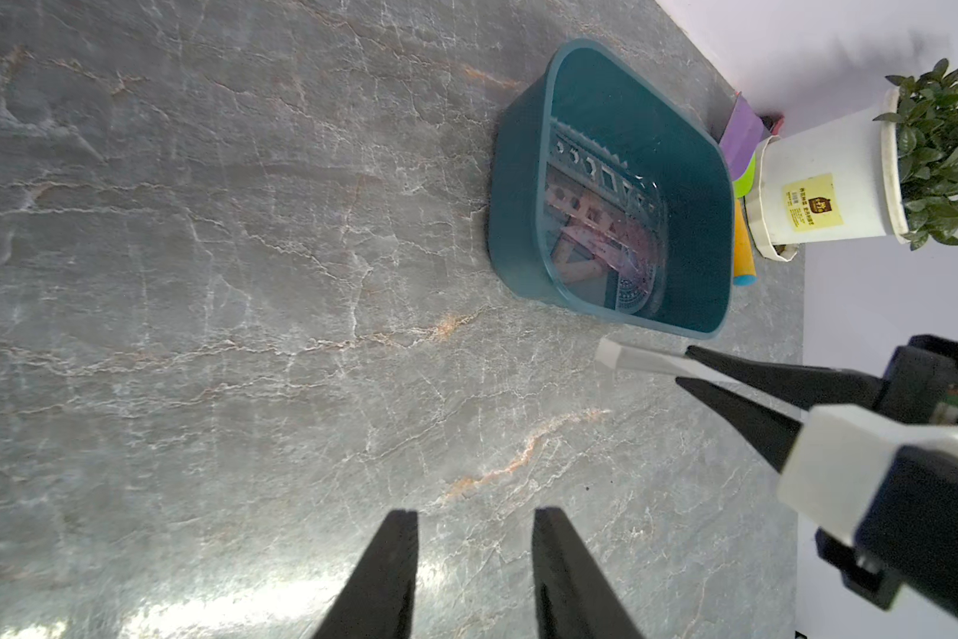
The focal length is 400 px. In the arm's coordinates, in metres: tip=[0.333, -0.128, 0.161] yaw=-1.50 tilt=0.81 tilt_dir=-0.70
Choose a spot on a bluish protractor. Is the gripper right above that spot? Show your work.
Bluish protractor: at (632, 289)
Spot straight below the gripper: (307, 425)
Error right in the picture ≈ 0.285 m
Error up in the picture ≈ 0.083 m
Picture right, in the arm's axes = (cos(yaw), sin(yaw)) = (cos(-1.50), sin(-1.50)) = (0.071, -0.997)
Picture up, in the arm's axes = (-sin(yaw), cos(yaw)) = (0.997, 0.071)
Move = error right × picture right + error up × picture up = 0.285 × (0.071, -0.997) + 0.083 × (0.997, 0.071) = (0.103, -0.278) m
Target = tip + move = (0.333, -0.128) + (0.103, -0.278) = (0.436, -0.406) m
Length of the move = √(0.103² + (-0.278)²) = 0.296 m
Lined up (within 0.02 m)? 0.296 ≥ 0.02, so no
